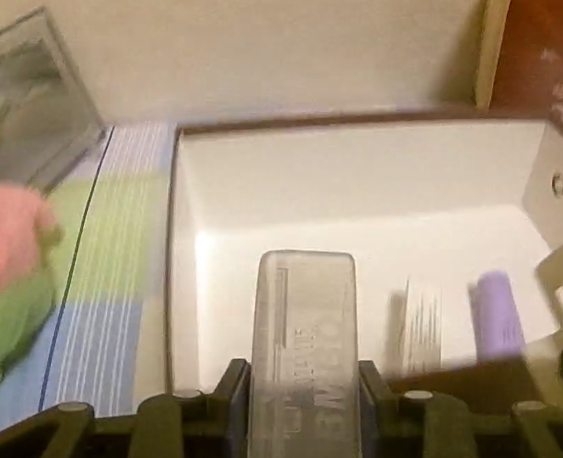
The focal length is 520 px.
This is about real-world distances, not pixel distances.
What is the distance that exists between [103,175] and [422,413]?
528 mm

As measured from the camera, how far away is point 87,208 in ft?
1.703

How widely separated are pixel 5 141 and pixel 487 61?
1.728 ft

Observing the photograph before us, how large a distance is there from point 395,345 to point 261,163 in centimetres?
18.6

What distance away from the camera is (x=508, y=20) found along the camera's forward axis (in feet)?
1.458

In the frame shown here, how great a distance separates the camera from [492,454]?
0.086 metres

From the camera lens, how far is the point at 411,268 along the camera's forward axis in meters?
0.453

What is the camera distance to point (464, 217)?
501 millimetres

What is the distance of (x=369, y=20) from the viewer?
60.3 cm

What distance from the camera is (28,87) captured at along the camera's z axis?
0.501 m

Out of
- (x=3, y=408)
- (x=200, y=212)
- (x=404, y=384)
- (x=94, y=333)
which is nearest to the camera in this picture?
(x=404, y=384)

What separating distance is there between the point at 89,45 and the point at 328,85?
1.002 ft

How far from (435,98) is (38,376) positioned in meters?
0.594

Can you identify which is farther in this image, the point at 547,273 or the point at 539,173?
the point at 539,173

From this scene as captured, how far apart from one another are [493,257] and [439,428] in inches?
16.26

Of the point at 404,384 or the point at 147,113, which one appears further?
the point at 147,113

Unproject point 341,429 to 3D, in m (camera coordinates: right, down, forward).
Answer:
(0.015, 0.051, 0.126)

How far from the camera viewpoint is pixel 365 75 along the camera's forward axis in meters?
0.651

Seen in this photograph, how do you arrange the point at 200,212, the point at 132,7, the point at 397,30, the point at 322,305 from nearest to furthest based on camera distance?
the point at 322,305
the point at 200,212
the point at 132,7
the point at 397,30

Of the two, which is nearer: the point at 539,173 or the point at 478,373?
the point at 478,373

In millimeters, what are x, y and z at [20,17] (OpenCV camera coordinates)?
(-310, -251, 525)

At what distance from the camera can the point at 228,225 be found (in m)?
0.484

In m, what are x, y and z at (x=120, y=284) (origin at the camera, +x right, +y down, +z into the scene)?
(-0.142, 0.048, 0.442)
